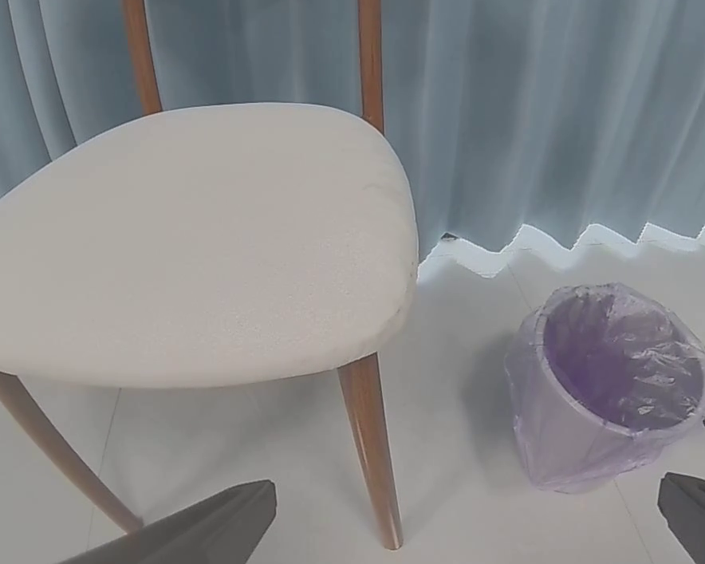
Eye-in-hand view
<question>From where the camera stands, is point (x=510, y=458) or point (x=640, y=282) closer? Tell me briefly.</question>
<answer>Point (x=510, y=458), I think.</answer>
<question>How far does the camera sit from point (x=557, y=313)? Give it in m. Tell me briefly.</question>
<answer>0.525 m or so.</answer>
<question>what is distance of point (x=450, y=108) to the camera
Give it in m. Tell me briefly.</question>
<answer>Maybe 0.688 m.</answer>
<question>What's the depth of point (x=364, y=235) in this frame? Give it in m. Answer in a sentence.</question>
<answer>The camera is 0.281 m from point (x=364, y=235).</answer>
